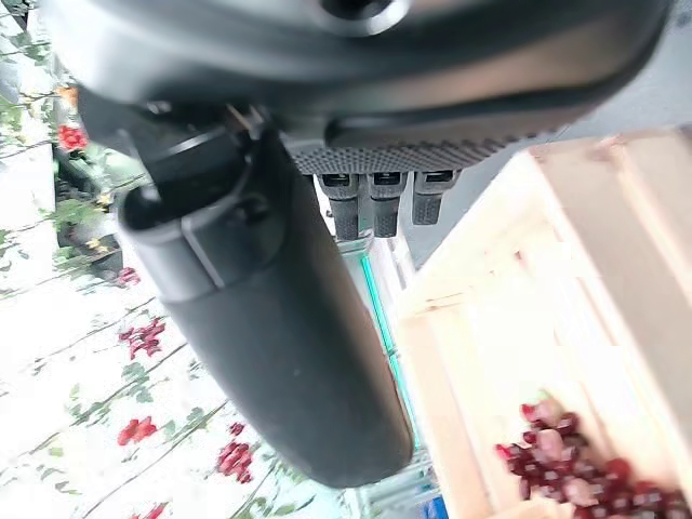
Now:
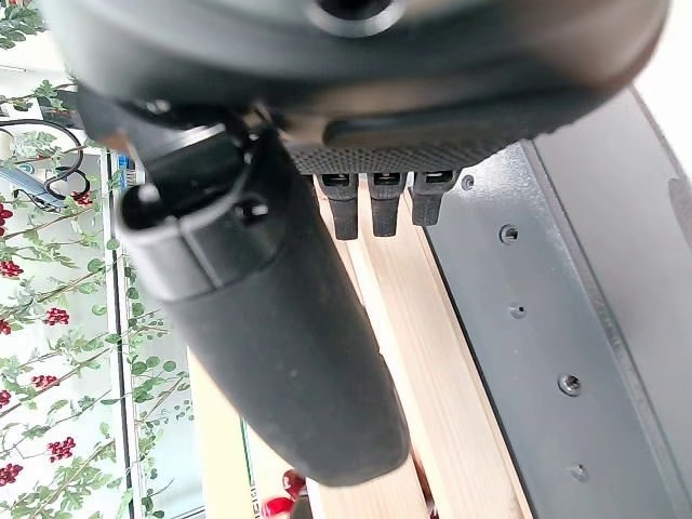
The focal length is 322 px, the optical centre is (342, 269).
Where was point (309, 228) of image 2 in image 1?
on the gripper
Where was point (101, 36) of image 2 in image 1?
moved
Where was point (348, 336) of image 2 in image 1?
on the gripper
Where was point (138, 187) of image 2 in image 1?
on the gripper
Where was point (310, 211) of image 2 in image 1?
on the gripper
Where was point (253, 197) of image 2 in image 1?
on the gripper
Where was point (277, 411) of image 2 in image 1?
on the gripper
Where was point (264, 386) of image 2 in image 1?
on the gripper
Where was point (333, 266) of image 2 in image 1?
on the gripper
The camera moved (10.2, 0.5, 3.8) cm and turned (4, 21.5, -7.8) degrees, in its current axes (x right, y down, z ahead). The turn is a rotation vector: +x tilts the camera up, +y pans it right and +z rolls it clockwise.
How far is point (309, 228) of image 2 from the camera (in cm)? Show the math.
Same point in image 1: it moves with the camera, so can't triangulate
Estimated depth ≈ 6.6 cm
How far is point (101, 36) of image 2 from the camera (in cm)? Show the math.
Same point in image 1: it moved, so can't triangulate
Estimated depth ≈ 4.6 cm
